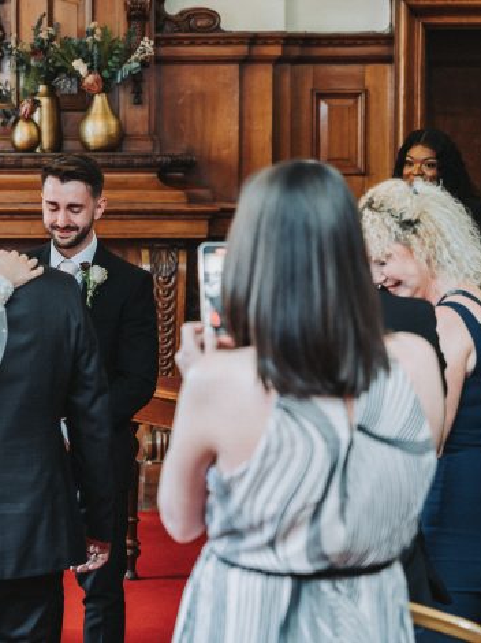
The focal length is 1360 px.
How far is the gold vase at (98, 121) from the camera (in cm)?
675.4
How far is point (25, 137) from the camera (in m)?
6.793
